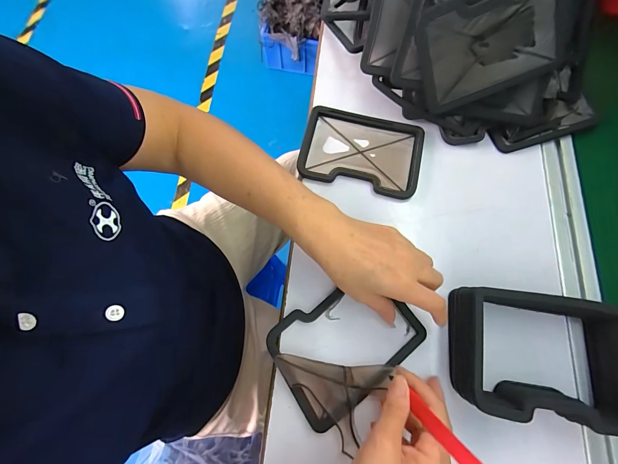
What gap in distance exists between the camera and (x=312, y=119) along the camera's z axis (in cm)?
40.2

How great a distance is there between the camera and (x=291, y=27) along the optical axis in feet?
4.45

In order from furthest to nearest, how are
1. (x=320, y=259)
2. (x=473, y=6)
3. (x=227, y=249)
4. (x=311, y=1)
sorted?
(x=311, y=1), (x=227, y=249), (x=473, y=6), (x=320, y=259)

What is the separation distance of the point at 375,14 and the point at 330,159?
17.9cm

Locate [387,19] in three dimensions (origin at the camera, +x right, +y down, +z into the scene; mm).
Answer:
(92, -251, 361)

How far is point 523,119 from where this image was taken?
384mm

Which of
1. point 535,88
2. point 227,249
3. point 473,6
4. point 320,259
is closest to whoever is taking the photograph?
point 320,259

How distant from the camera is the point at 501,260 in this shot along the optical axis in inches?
13.68

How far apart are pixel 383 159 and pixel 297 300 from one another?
0.675ft

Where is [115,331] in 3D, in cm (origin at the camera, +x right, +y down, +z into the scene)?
(-13.8, 7.0, 21.7)

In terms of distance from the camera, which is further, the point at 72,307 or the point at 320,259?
the point at 320,259

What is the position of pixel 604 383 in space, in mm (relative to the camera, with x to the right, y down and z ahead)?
(276, 142, 286)

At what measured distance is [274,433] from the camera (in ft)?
0.96

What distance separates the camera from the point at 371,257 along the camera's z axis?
0.27 meters

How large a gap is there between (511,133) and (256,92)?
1569 millimetres

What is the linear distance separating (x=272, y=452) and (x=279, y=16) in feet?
5.25

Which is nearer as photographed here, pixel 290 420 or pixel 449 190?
pixel 290 420

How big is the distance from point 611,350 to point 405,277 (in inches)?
8.67

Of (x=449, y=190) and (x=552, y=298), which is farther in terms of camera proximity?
(x=449, y=190)

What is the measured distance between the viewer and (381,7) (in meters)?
0.36

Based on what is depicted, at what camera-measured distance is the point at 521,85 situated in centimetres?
35.3

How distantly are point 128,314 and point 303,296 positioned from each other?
16.5cm

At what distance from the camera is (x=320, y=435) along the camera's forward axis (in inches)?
11.47
